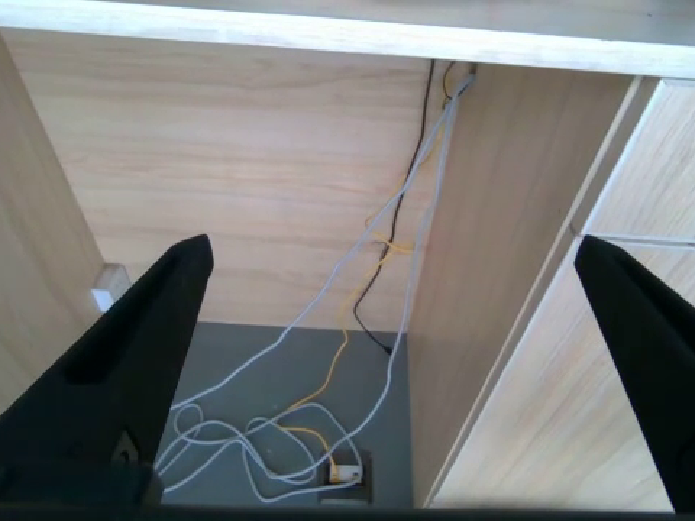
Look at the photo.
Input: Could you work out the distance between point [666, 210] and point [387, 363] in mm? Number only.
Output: 1007
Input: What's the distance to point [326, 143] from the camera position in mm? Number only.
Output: 936
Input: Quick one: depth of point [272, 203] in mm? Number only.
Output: 1047
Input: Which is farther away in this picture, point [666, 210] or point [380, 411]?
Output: point [380, 411]
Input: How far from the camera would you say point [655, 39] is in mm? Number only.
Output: 216
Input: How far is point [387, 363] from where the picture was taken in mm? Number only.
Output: 1266
